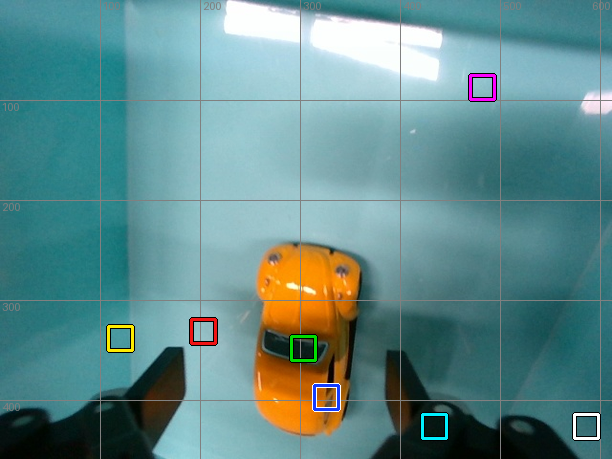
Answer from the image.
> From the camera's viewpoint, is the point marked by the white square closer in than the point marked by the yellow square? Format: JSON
{"answer": true}
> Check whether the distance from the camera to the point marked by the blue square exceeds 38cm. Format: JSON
{"answer": false}
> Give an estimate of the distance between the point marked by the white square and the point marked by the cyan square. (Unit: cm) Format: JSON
{"answer_cm": 9.4}
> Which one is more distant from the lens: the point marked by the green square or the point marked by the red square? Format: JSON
{"answer": "point marked by the red square"}
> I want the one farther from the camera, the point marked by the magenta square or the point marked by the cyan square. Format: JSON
{"answer": "point marked by the magenta square"}
